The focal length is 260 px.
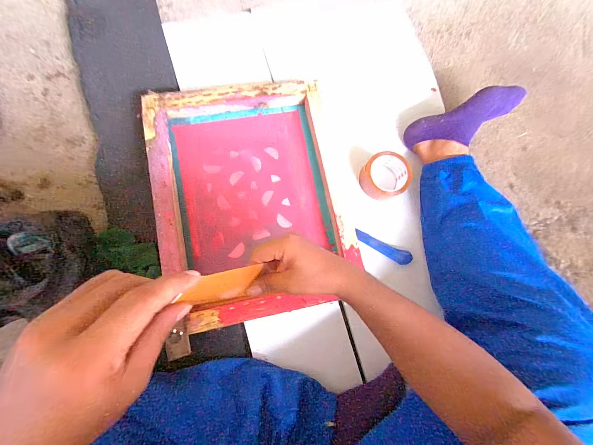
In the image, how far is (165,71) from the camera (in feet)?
2.132

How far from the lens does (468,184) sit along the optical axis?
1.672 ft

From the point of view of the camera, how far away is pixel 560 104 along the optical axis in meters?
0.658

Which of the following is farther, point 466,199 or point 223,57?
point 223,57

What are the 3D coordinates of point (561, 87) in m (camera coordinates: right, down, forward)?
(0.664, -0.339, 0.650)

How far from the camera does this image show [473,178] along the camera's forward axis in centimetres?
50.2

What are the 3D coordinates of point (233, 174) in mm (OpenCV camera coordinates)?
(-136, -104, 556)

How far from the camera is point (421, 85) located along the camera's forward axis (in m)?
0.628

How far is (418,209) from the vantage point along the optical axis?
58.3 cm

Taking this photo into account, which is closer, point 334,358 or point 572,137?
point 334,358

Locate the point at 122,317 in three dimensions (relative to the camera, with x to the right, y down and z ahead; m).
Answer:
(-0.108, 0.059, 0.161)

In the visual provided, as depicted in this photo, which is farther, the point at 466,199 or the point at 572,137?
the point at 572,137

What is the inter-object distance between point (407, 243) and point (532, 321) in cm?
23.4

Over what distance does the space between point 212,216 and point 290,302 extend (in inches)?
9.16

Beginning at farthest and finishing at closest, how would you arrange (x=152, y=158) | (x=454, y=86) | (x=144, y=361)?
1. (x=454, y=86)
2. (x=152, y=158)
3. (x=144, y=361)

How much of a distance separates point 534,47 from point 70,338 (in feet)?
3.343

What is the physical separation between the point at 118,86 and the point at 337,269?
63.9cm

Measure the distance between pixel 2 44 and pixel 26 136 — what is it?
20.4 centimetres

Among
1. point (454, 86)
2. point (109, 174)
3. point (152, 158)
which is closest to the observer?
point (152, 158)

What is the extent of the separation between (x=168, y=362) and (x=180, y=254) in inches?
7.22

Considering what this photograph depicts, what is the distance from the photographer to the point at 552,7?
2.230ft

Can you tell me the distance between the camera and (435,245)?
1.828 ft

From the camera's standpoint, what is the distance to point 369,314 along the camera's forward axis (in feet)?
1.095
